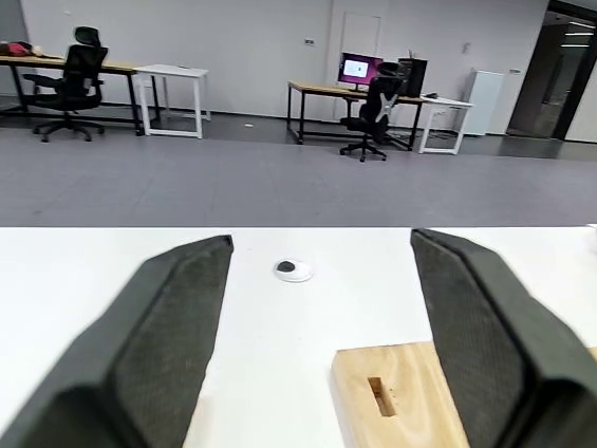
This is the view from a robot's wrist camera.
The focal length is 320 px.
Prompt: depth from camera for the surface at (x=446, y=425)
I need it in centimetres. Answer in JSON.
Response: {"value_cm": 24.3}

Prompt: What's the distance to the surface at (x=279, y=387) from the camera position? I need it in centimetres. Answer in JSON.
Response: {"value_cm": 29.5}

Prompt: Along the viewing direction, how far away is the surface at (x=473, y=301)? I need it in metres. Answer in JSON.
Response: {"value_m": 0.064}

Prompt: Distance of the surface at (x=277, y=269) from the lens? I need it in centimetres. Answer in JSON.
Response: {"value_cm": 46.2}

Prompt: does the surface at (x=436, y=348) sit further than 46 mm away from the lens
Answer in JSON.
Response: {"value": true}

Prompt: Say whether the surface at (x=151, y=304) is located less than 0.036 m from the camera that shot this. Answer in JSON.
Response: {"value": false}

